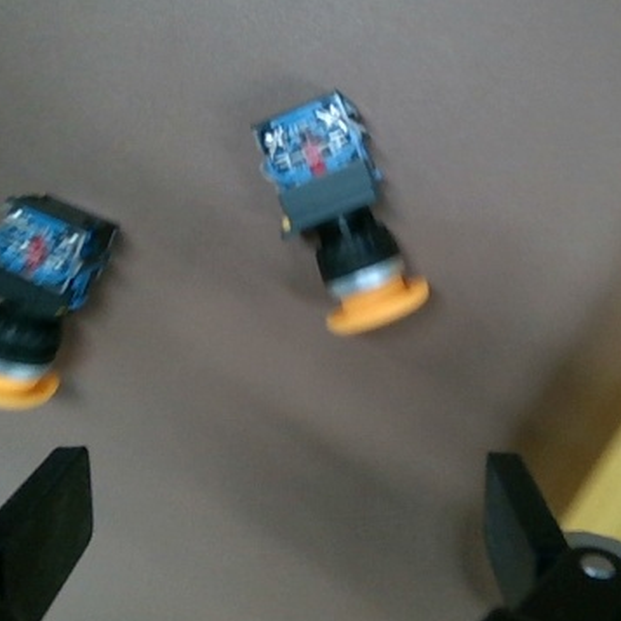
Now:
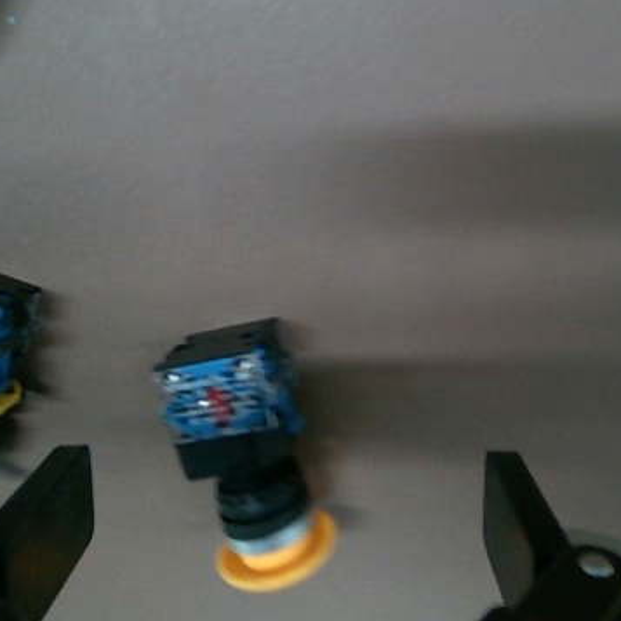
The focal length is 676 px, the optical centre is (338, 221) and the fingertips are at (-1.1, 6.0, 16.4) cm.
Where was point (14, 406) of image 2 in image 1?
out of view
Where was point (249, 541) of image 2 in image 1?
out of view
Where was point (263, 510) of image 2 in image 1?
[14, 341]
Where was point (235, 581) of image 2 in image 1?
out of view
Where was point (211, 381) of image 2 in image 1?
[41, 233]
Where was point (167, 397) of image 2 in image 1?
[0, 227]
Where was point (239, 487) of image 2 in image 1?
[13, 314]
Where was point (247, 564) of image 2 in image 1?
out of view
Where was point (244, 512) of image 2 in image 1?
[1, 336]
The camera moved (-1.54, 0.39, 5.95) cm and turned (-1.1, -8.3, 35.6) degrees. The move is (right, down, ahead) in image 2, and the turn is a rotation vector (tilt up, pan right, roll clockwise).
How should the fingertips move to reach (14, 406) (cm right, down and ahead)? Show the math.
Same point in image 1: out of view, so can't triangulate
Estimated depth ≈ 24.1 cm
Right of the camera = (x − centre x) × depth / focal length = (14 − 338) × 24.1 / 676 = -11.6 cm
Down from the camera = (y − centre y) × depth / focal length = (406 − 221) × 24.1 / 676 = 6.6 cm
Offset = (right, down, depth) − fingertips = (-11.6, 6.6, 24.1) − (-1.1, 6.0, 16.4) = (-10.5, 0.6, 7.7) cm
Between the fingers? no
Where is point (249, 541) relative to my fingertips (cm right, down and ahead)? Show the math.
Same point in image 1: out of view, so can't triangulate
Estimated depth ≈ 20.4 cm
Right of the camera = (x − centre x) × depth / focal length = (249 − 338) × 20.4 / 676 = -2.7 cm
Down from the camera = (y − centre y) × depth / focal length = (541 − 221) × 20.4 / 676 = 9.7 cm
Offset = (right, down, depth) − fingertips = (-2.7, 9.7, 20.4) − (-1.1, 6.0, 16.4) = (-1.6, 3.7, 4.0) cm
Between the fingers? no
